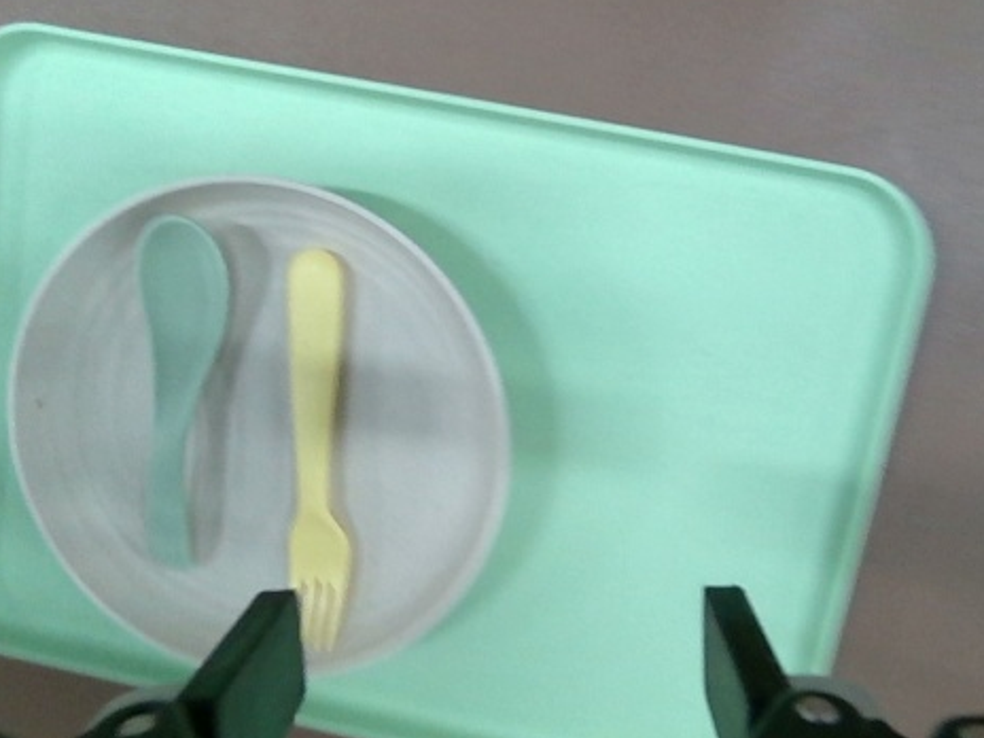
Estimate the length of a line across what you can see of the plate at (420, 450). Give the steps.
True size ≈ 19.5 cm
Edges: (9, 396), (507, 446)
Size in the image = √((507 - 9)² + (446 - 396)²) = 501 px
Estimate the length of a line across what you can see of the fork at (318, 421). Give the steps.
True size ≈ 16.4 cm
Edges: (317, 249), (321, 649)
Size in the image = √((321 - 317)² + (649 - 249)²) = 400 px
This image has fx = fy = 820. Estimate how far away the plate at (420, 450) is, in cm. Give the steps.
Depth = focal length × true size / size in the image = 820 × 19.5 / 501 = 31.9 cm
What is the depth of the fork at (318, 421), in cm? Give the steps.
Depth = focal length × true size / size in the image = 820 × 16.4 / 400 = 33.6 cm
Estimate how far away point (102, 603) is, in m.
0.333
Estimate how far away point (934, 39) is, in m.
0.293
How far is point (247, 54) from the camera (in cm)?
31.8
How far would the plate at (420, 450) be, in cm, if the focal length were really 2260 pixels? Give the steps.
Depth = focal length × true size / size in the image = 2260 × 19.5 / 501 = 88.0 cm
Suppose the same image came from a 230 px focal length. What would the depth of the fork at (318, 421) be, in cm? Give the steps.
Depth = focal length × true size / size in the image = 230 × 16.4 / 400 = 9.4 cm
